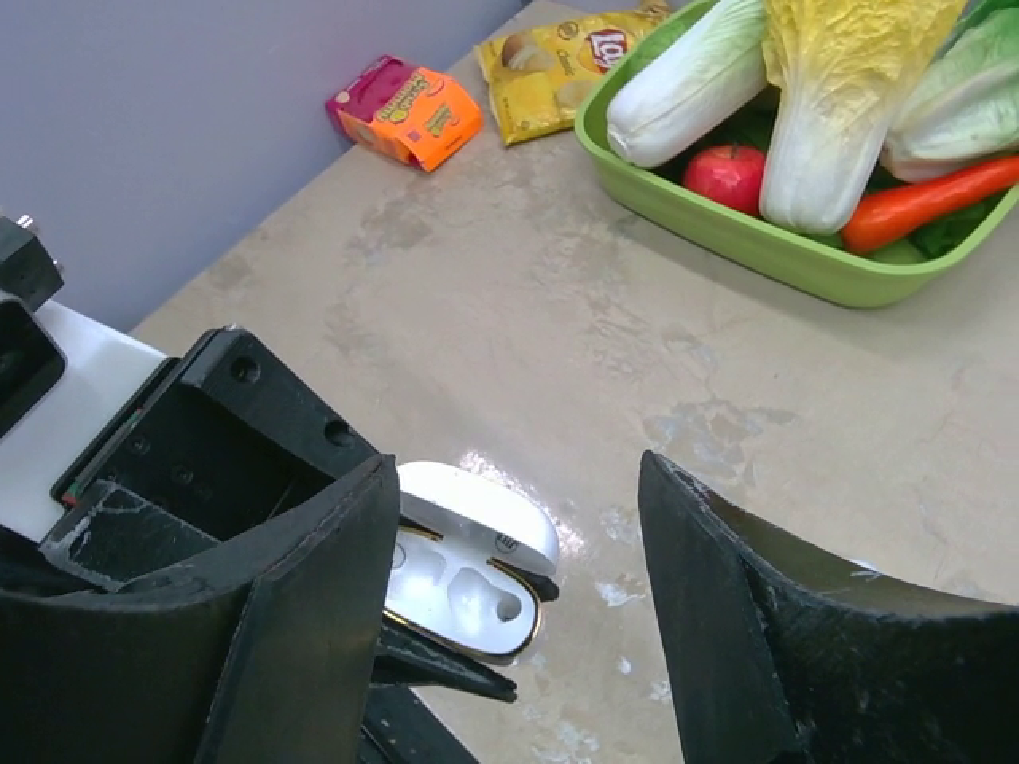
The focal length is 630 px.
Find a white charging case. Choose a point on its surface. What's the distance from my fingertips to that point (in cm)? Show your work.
Where the fingertips would meet: pixel (516, 467), depth ≈ 14.9 cm
White charging case: pixel (454, 589), depth ≈ 16.4 cm
Forward = object depth - fingertip depth = 16.4 - 14.9 = 1.5 cm
Right of the fingertips ≈ -1.6 cm
Down from the fingertips ≈ 3.4 cm
Distance = √(forward² + right² + down²) = √(1.5² + (-1.6)² + 3.4²) = 4.0 cm
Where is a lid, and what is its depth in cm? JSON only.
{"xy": [454, 502], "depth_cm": 16.0}
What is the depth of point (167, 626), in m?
0.05
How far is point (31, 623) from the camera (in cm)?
4.3
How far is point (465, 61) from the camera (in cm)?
79.2
